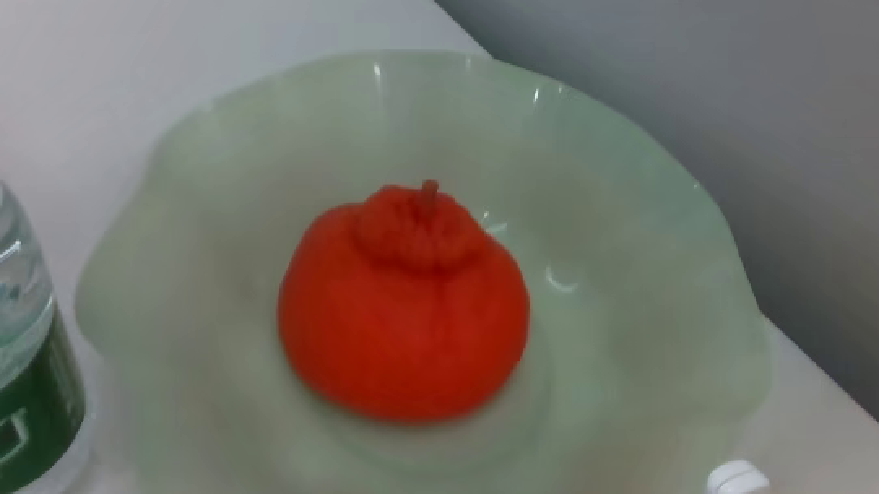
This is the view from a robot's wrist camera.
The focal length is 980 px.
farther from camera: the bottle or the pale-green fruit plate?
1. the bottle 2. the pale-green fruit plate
2
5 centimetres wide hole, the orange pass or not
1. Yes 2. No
2
